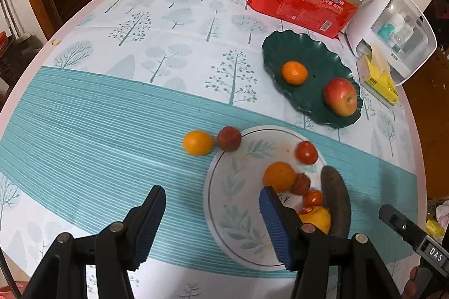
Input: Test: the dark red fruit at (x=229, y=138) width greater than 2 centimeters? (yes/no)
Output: yes
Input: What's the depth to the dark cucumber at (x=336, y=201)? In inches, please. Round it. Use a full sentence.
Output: The dark cucumber at (x=336, y=201) has a depth from the camera of 8 inches.
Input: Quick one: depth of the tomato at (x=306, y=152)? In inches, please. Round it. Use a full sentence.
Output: From where the picture was taken, the tomato at (x=306, y=152) is about 10 inches away.
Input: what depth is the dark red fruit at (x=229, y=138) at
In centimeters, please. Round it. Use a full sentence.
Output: The dark red fruit at (x=229, y=138) appears at a camera distance of 24 centimeters.
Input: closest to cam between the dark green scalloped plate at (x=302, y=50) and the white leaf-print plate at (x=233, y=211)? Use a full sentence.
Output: The nearer to the camera, of the dark green scalloped plate at (x=302, y=50) and the white leaf-print plate at (x=233, y=211), is the white leaf-print plate.
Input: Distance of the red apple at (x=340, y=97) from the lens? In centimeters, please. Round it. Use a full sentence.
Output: The camera is separated from the red apple at (x=340, y=97) by 26 centimeters.
